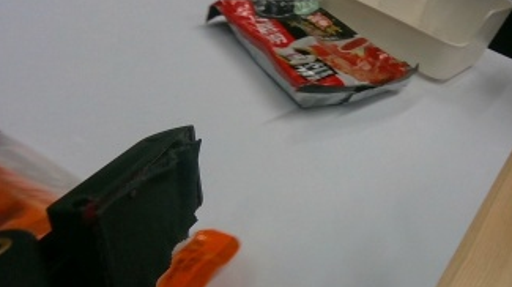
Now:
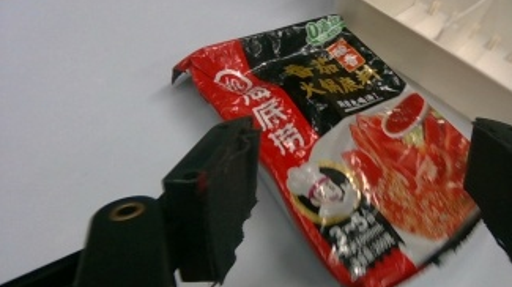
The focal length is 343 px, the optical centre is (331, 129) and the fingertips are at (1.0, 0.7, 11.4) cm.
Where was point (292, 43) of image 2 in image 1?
[284, 8]
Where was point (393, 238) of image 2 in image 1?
[332, 72]
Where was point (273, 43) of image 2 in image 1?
[272, 5]
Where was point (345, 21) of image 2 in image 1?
[321, 4]
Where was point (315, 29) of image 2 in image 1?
[301, 5]
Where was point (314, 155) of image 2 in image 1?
[291, 45]
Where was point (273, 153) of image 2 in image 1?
[266, 42]
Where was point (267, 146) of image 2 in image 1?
[263, 38]
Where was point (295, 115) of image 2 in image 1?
[282, 30]
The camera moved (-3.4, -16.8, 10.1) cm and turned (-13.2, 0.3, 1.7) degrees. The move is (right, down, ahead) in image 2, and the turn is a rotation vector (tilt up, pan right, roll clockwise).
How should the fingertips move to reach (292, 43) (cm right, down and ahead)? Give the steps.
In image 1: (284, 8)
Lens distortion: small
Corrected for the turn = (284, 8) rotated by (13.2, -0.3, -1.7) degrees = (271, -89)
Disparity in y = -89 − 43 = -132 px
Pixels from centre = -89 − 129 = -218 px
Depth = (focal length × move down − pixels from centre × move ahead) / disparity = (343 × (-16.8) − (-218) × 10.1) / (-132) = (-5762.4 − (-2201.8)) / (-132) = -3560.6 / (-132) = 27.0 cm
Right of the camera = (x − centre x) × depth / focal length = (292 − 331) × 27.0 / 343 = -3.1 cm
Down from the camera = (y − centre y) × depth / focal length = (43 − 129) × 27.0 / 343 = -6.8 cm
Offset = (right, down, depth) − fingertips = (-3.1, -6.8, 27.0) − (1.0, 0.7, 11.4) = (-4.1, -7.5, 15.6) cm
If I closed now, would that point be between the fingertips? no
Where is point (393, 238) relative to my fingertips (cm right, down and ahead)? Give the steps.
In image 1: (332, 72)
Lens distortion: small
Corrected for the turn = (332, 72) rotated by (13.2, -0.3, -1.7) degrees = (327, -14)
Disparity in y = -14 − 238 = -252 px
Pixels from centre = -14 − 129 = -143 px
Depth = (focal length × move down − pixels from centre × move ahead) / disparity = (343 × (-16.8) − (-143) × 10.1) / (-252) = (-5762.4 − (-1444.3)) / (-252) = -4318.1 / (-252) = 17.1 cm
Right of the camera = (x − centre x) × depth / focal length = (393 − 331) × 17.1 / 343 = 3.1 cm
Down from the camera = (y − centre y) × depth / focal length = (238 − 129) × 17.1 / 343 = 5.4 cm
Offset = (right, down, depth) − fingertips = (3.1, 5.4, 17.1) − (1.0, 0.7, 11.4) = (2.1, 4.7, 5.7) cm
If I closed now, would that point be between the fingertips? no
